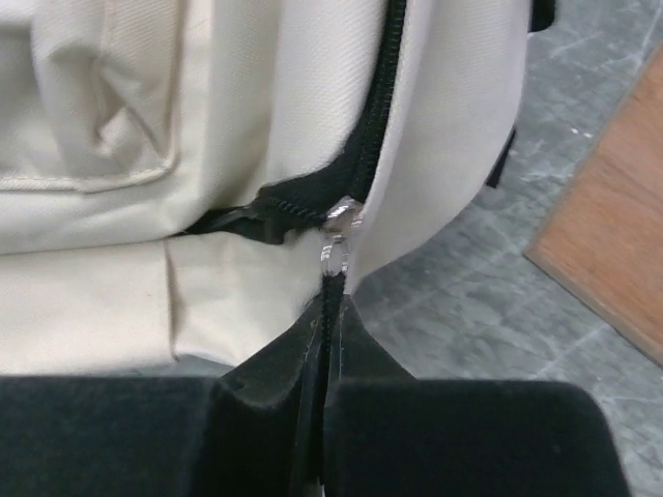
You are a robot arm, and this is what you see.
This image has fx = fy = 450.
distance from camera to pixel (337, 135)? I need it in inches.
About 4.8 in
Depth comparison between pixel (654, 106) and pixel (294, 206): which is farther?
Pixel (654, 106)
I want the one farther from the camera, pixel (636, 118) or pixel (299, 321).
Pixel (636, 118)
Quick one: depth of pixel (521, 141)? I need it in inches.
About 12.2 in
What is the depth value of pixel (46, 247)? I need it in inches.
About 7.6 in
What's the as-the-crow-flies distance from pixel (636, 118) to pixel (337, 135)? I need it in inches.
About 11.6 in
Pixel (654, 106) and pixel (294, 206): distance? I need it in inches.
About 12.7 in
